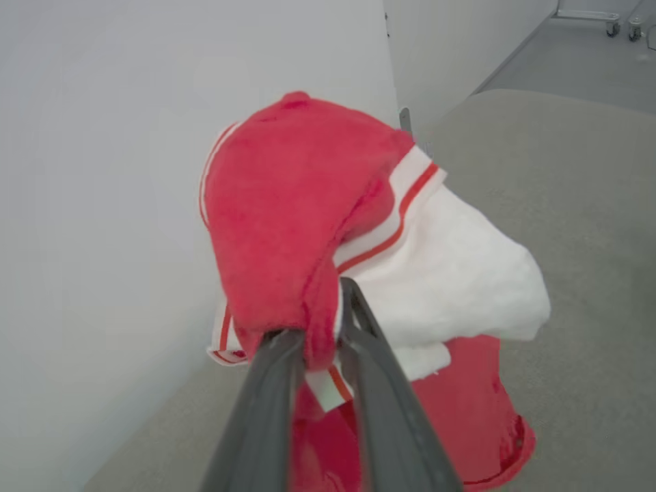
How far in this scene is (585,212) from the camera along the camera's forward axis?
0.431 m

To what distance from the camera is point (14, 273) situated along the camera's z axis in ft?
1.183

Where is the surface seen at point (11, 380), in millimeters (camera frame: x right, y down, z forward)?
(-418, 179, 422)

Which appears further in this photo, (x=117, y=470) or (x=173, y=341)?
(x=173, y=341)

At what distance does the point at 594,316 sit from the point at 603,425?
10.8 cm

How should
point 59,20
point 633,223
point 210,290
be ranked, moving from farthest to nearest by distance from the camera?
point 210,290 → point 633,223 → point 59,20

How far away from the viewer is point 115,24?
307 millimetres

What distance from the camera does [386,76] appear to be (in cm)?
54.8

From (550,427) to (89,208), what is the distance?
1.753 feet

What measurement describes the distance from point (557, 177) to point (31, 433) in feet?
2.778

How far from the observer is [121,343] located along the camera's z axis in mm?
498

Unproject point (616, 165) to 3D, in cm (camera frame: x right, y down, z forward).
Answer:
(41.0, -11.5, 46.5)

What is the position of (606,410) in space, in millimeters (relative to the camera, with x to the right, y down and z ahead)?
(264, 156, 314)

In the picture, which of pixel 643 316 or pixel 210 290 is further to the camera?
pixel 210 290

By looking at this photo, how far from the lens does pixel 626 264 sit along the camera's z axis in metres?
0.381

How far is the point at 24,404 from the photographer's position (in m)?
0.447

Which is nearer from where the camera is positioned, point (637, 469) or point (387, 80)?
point (637, 469)

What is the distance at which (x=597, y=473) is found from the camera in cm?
29.2

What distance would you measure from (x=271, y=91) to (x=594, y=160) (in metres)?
0.474

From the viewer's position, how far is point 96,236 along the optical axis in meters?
0.396

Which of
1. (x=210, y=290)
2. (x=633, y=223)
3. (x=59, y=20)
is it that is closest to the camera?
(x=59, y=20)

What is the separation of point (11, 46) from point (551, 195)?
2.057 ft

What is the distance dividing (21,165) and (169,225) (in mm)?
168
